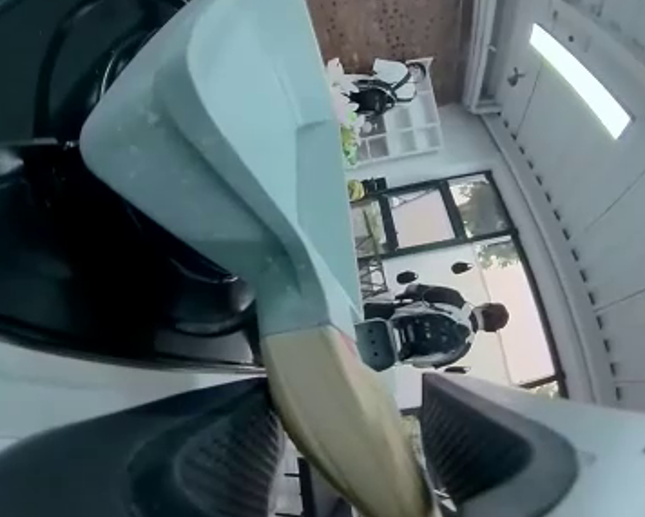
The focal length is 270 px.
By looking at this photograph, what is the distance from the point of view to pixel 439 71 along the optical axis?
2.921m

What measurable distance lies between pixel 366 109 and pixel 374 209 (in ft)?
4.347

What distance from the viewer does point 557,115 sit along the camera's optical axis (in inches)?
75.92

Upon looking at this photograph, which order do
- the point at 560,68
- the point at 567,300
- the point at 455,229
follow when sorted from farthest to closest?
the point at 455,229, the point at 567,300, the point at 560,68

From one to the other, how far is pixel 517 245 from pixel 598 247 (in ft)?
3.142

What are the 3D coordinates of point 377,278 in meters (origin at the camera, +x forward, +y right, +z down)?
(3.023, 0.617, 0.229)

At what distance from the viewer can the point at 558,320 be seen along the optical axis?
7.119 feet

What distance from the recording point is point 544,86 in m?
1.956

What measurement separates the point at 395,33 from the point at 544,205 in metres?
2.632

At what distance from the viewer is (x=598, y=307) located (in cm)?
188.4

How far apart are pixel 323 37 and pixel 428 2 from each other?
1245 millimetres

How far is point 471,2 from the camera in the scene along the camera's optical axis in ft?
6.740

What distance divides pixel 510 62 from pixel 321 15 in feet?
7.448

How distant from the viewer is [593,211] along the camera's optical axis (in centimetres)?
179.3

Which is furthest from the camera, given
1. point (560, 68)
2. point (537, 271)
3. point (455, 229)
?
point (455, 229)

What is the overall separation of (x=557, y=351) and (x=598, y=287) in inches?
31.61

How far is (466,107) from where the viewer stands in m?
3.158

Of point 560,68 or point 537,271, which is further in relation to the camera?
point 537,271

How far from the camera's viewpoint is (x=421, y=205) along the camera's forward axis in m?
3.206

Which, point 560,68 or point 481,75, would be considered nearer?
point 560,68

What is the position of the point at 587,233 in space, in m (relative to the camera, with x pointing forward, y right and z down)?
(1.919, 2.528, -0.209)

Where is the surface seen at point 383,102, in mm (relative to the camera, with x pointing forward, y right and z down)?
(2170, 521, -1392)

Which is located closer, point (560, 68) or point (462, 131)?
point (560, 68)
